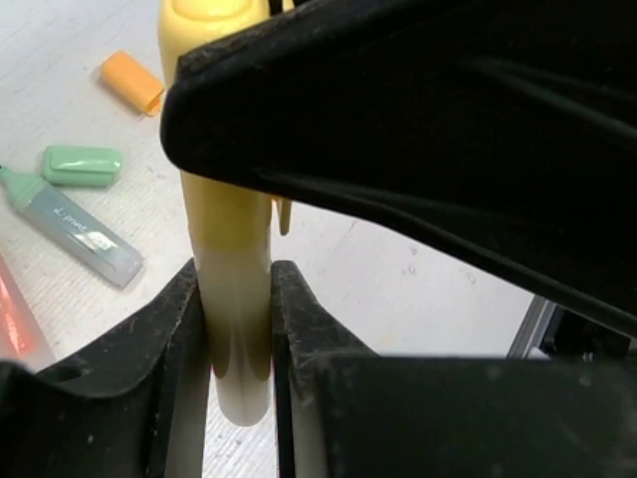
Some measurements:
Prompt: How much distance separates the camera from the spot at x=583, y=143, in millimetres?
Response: 70

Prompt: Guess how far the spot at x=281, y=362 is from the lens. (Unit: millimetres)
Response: 86

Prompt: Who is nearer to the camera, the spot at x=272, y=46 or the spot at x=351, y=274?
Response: spot at x=272, y=46

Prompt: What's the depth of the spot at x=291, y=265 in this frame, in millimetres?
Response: 139

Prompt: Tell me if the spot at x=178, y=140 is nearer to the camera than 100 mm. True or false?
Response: true

